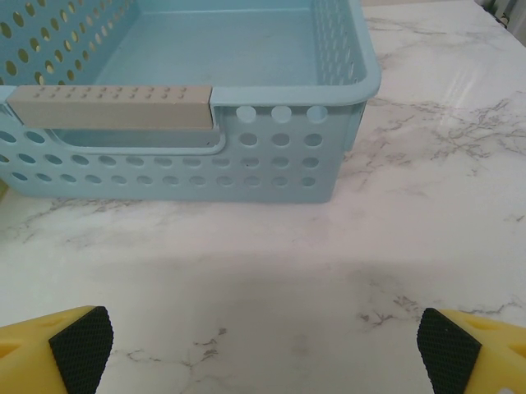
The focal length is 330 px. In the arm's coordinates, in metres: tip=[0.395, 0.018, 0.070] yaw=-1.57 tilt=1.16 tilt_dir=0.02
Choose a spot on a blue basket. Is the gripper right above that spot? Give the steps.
Blue basket: at (271, 164)
Where the gripper would land: (271, 371)
Error right in the image ≈ 0.003 m
Error up in the image ≈ 0.083 m
Image right, in the arm's axes = (cos(yaw), sin(yaw)) = (cos(-1.57), sin(-1.57)) = (0.001, -1.000)
Image up, in the arm's axes = (-sin(yaw), cos(yaw)) = (1.000, 0.001)
Move = error right × image right + error up × image up = 0.003 × (0.001, -1.000) + 0.083 × (1.000, 0.001) = (0.083, -0.003) m
Target = tip + move = (0.395, 0.018) + (0.083, -0.003) = (0.478, 0.015) m
Distance to move = √(0.083² + (-0.003)²) = 0.083 m
Lined up (within 0.02 m)? 0.083 ≥ 0.02, so no
